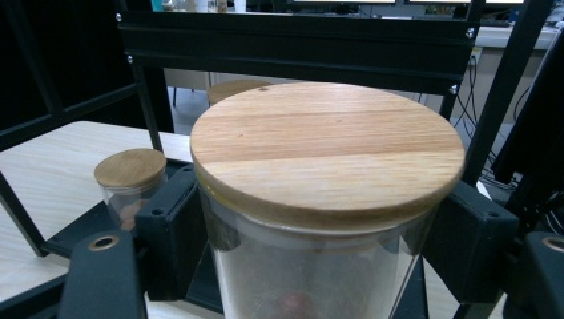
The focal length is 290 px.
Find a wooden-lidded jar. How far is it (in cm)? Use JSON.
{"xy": [129, 176], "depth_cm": 28.0}
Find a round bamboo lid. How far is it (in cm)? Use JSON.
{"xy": [326, 157], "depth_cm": 6.3}
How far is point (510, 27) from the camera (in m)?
1.29
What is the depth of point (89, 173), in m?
0.45
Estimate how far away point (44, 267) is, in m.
0.30
